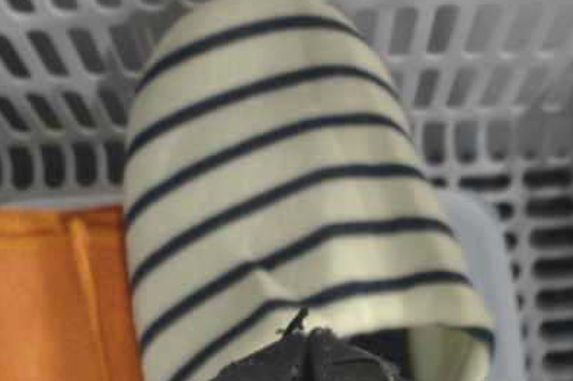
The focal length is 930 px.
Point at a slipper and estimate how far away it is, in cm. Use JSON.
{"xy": [287, 217], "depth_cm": 27.3}
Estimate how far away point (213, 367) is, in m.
0.27
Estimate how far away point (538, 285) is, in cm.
43.8
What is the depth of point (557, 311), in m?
0.44
